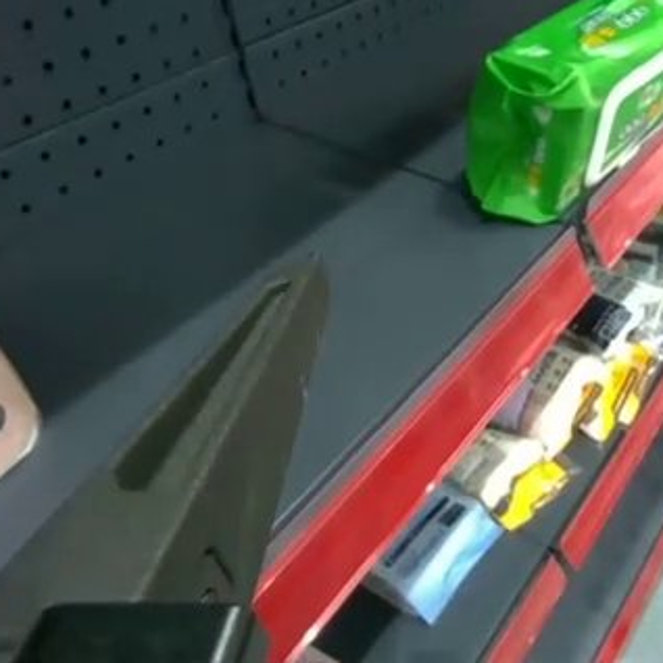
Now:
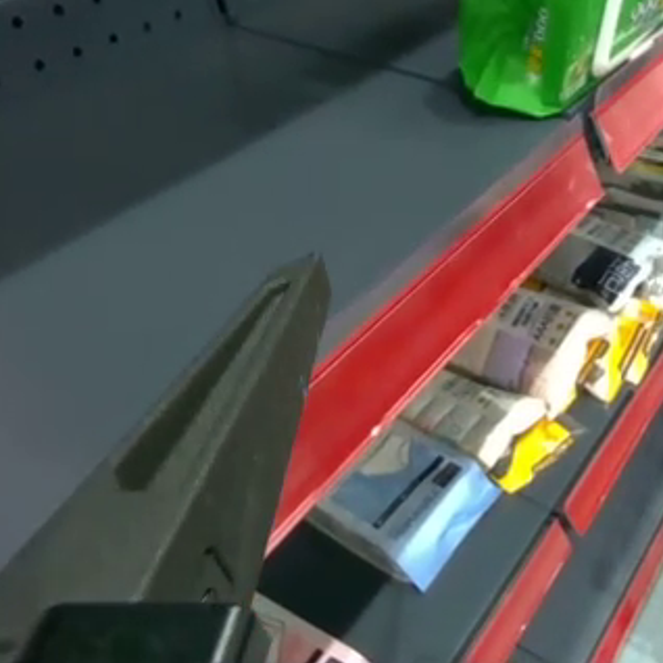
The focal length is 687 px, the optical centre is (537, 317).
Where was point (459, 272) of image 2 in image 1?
[470, 380]
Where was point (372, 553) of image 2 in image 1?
[384, 589]
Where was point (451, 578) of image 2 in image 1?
[456, 611]
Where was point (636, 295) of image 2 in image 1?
[629, 340]
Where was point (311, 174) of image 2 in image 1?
[340, 282]
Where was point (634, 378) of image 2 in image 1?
[626, 418]
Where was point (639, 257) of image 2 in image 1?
[631, 304]
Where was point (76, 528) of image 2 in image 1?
on the gripper
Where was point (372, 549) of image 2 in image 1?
[384, 585]
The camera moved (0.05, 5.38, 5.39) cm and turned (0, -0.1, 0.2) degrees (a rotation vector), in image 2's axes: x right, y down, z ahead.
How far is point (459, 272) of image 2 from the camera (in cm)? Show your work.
Same point in image 1: (470, 380)
Lens distortion: small
Without the rotation = (470, 380) rotated by (0, 0.1, -0.2) degrees = (471, 380)
Parallax in y = 380 − 272 = 108 px
Pixels from centre = 380 − 317 = 63 px
Depth = (focal length × move down − pixels from centre × move ahead) / parallax = (687 × 5.38 − 63 × 5.39) / 108 = (3696.06 − 339.57) / 108 = 3356.49 / 108 = 31.1 cm
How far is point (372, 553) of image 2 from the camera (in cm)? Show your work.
Same point in image 1: (384, 589)
Lens distortion: small
Without the rotation = (384, 589) rotated by (0, 0.1, -0.2) degrees = (386, 589)
Parallax in y = 589 − 553 = 36 px
Pixels from centre = 589 − 317 = 272 px
Depth = (focal length × move down − pixels from centre × move ahead) / parallax = (687 × 5.38 − 272 × 5.39) / 36 = (3696.06 − 1466.08) / 36 = 2229.98 / 36 = 61.9 cm
